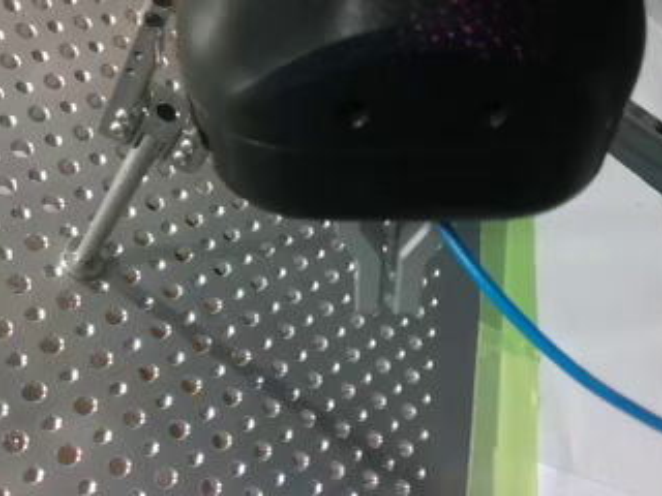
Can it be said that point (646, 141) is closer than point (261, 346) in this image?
No

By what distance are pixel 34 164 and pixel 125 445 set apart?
13.0 cm

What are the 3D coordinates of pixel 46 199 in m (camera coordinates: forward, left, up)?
(0.282, 0.126, 0.021)

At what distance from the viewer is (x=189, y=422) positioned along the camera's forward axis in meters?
0.276

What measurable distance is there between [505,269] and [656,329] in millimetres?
161

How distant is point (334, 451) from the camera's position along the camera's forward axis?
0.307m

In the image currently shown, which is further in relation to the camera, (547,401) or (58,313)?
(547,401)

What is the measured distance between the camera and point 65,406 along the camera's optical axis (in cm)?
25.3

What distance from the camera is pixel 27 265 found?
0.266 meters

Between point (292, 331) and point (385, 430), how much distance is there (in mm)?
72

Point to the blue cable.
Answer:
(596, 389)

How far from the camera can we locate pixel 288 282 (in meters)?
0.329

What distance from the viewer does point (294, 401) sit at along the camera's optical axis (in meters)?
0.306

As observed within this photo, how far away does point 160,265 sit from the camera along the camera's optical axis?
29.8 centimetres

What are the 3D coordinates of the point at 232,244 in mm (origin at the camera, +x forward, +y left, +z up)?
(320, 50, 2)

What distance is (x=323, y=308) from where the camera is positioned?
1.112 feet

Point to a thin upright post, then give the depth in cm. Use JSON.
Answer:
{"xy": [106, 211], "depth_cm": 23.2}

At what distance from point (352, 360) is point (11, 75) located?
214 mm

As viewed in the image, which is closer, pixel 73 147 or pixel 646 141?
pixel 73 147
